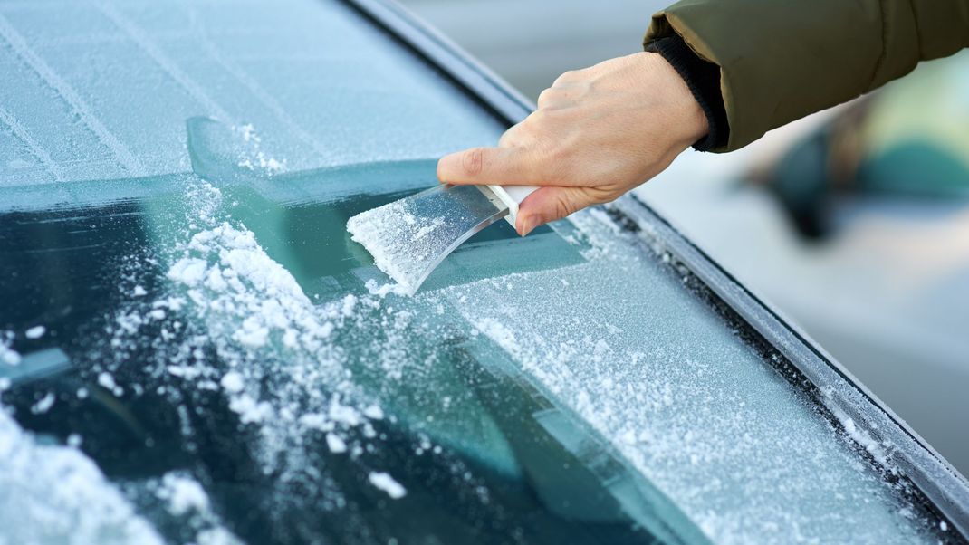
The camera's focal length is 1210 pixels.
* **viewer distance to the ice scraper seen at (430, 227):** 66.3 centimeters
